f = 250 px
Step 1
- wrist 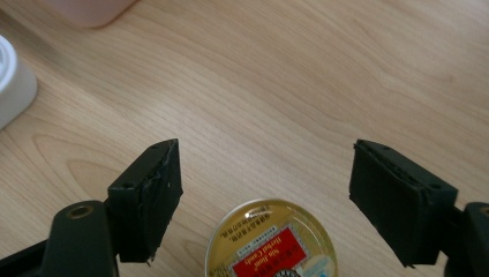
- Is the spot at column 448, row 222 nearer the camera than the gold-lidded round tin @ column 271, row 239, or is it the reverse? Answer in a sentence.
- Depth-wise, of the spot at column 448, row 222 and the gold-lidded round tin @ column 271, row 239, the nearer is the spot at column 448, row 222.
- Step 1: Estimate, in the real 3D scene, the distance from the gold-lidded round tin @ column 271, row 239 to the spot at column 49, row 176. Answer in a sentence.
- distance from the gold-lidded round tin @ column 271, row 239 to the spot at column 49, row 176 is roughly 14.0 cm
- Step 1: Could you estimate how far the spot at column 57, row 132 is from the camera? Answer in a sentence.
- The distance from the camera to the spot at column 57, row 132 is 16.3 cm.
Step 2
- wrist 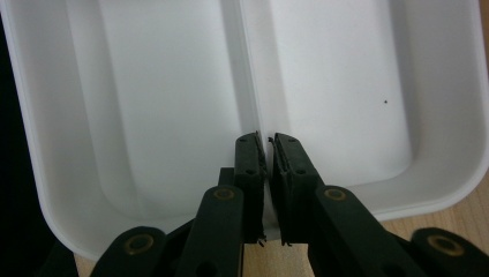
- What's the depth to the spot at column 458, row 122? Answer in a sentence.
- The spot at column 458, row 122 has a depth from the camera of 9.8 cm.
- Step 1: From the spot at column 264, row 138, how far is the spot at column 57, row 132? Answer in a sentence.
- The vector from the spot at column 264, row 138 to the spot at column 57, row 132 has a length of 13.8 cm.
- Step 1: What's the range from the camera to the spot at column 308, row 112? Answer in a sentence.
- The distance between the camera and the spot at column 308, row 112 comes out to 18.8 cm.
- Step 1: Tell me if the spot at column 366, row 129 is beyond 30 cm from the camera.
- no
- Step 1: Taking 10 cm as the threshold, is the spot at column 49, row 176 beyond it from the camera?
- yes
